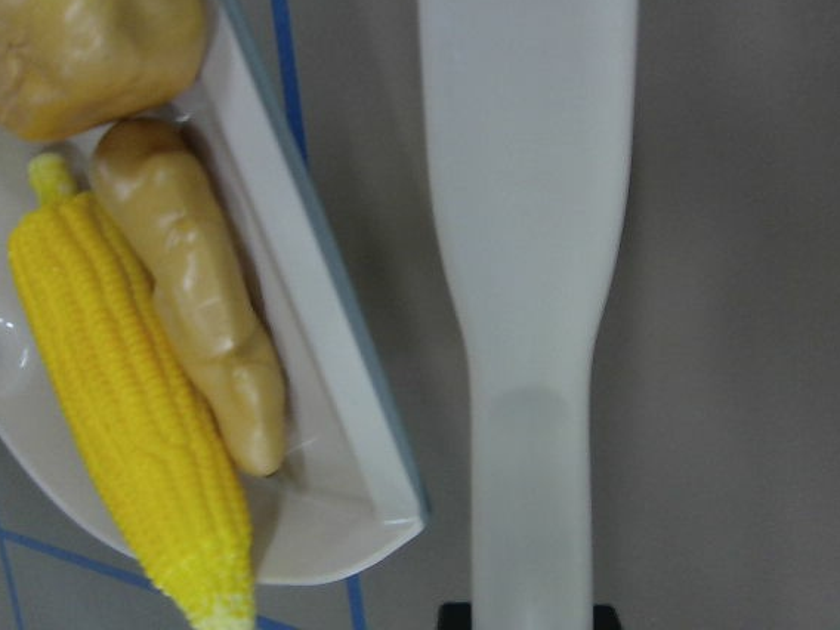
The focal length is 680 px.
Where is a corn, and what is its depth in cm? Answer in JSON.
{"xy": [153, 453], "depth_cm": 24.4}
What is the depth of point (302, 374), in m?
0.257
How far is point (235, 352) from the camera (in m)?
0.237
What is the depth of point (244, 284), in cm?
24.9
